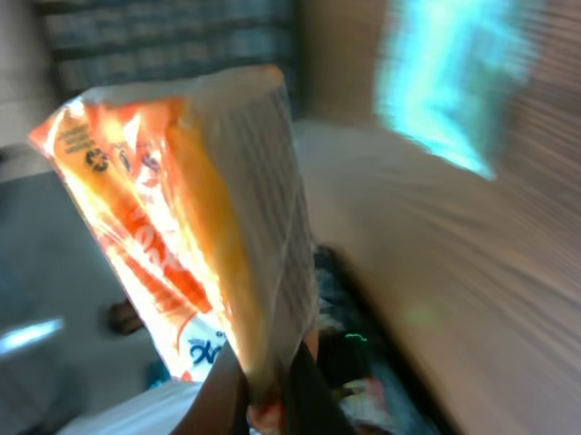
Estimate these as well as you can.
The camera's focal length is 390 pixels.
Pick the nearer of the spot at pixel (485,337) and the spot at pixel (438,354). the spot at pixel (485,337)
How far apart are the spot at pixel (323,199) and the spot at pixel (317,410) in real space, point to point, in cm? approximately 46.5 cm
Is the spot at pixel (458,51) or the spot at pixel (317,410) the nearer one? the spot at pixel (317,410)
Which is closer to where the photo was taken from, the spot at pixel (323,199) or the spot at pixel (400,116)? the spot at pixel (400,116)
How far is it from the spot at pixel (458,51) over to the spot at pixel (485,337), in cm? approximately 18.8 cm
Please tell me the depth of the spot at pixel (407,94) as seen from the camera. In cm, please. approximately 23.2 cm
